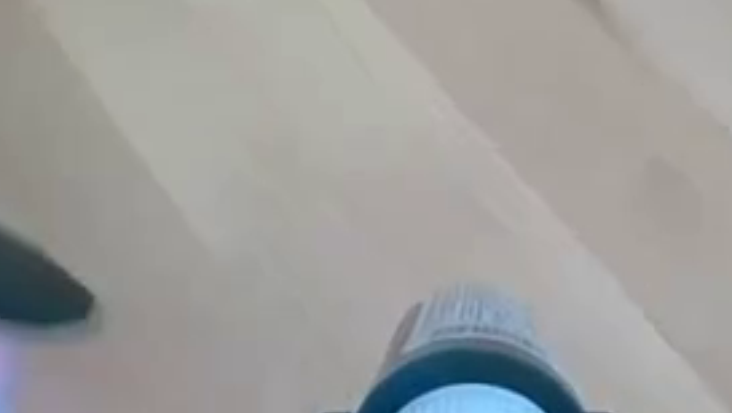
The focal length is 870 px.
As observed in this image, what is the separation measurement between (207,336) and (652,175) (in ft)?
0.489

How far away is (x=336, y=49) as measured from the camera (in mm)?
294

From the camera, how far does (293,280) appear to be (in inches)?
11.03

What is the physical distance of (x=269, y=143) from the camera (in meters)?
0.295

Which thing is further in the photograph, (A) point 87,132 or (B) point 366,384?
(A) point 87,132

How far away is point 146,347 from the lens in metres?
0.296

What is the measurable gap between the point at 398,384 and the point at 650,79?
0.589 ft

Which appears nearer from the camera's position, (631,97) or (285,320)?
(631,97)

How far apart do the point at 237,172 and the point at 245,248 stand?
26 millimetres

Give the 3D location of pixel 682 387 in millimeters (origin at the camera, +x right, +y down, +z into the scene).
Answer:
(86, 49, 229)

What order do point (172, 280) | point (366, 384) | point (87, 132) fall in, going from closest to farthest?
point (366, 384)
point (172, 280)
point (87, 132)

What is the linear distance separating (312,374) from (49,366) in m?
0.104

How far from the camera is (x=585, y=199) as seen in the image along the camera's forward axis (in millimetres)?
251

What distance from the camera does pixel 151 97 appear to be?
319mm

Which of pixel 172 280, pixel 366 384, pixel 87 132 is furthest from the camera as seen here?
pixel 87 132

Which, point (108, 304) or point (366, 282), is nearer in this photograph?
point (366, 282)

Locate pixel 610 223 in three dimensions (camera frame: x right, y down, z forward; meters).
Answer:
(0.070, 0.005, 0.247)

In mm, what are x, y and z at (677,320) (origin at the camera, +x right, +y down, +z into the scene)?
(85, 31, 234)

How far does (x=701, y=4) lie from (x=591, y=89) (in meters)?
0.038

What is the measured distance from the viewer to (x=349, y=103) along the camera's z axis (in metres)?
0.287

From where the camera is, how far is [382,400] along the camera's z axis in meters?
0.100

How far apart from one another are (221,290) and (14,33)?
0.472 feet

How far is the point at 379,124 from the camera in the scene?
0.924 ft
